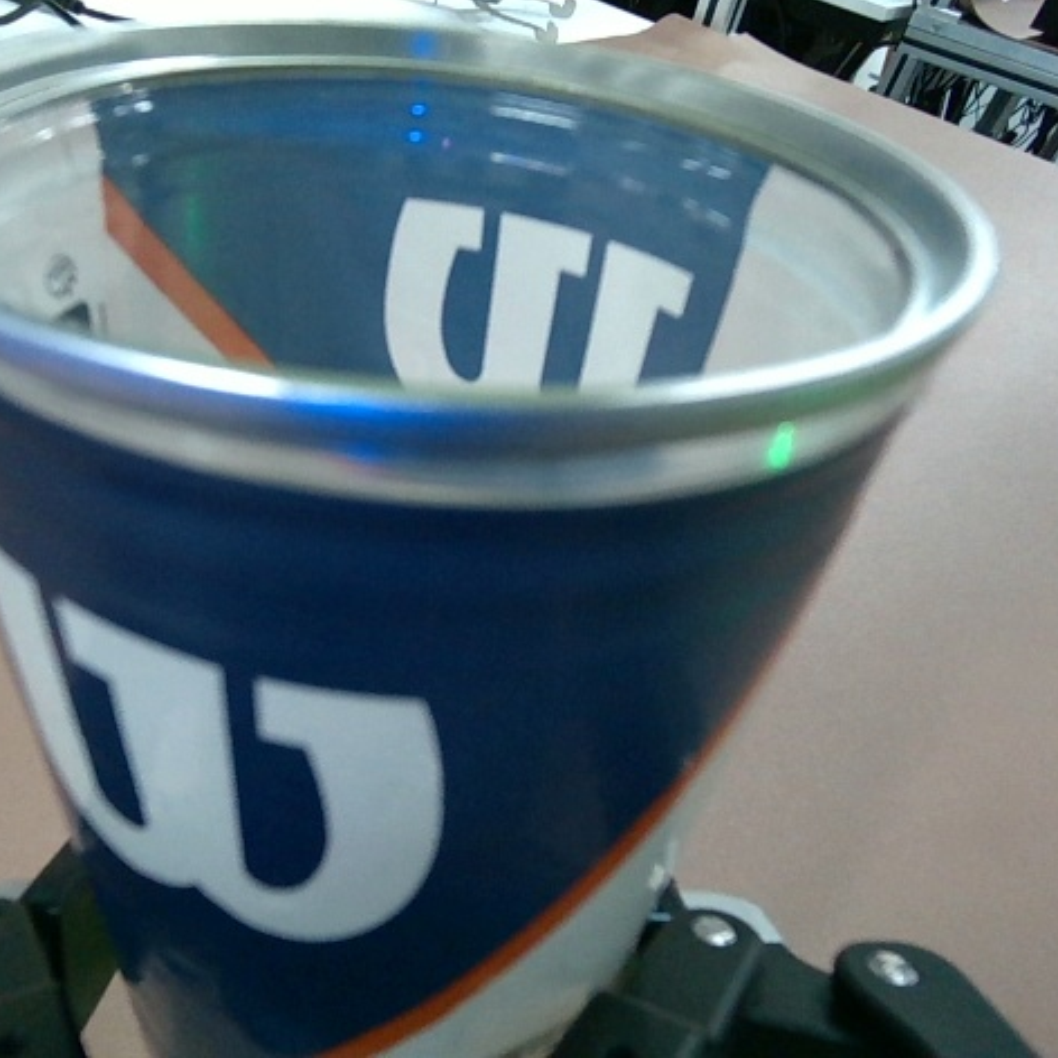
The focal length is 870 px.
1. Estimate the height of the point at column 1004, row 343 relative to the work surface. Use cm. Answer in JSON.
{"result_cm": 0.0}
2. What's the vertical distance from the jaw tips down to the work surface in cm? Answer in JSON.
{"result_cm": 7.1}
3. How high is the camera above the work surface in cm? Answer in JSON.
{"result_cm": 23.0}
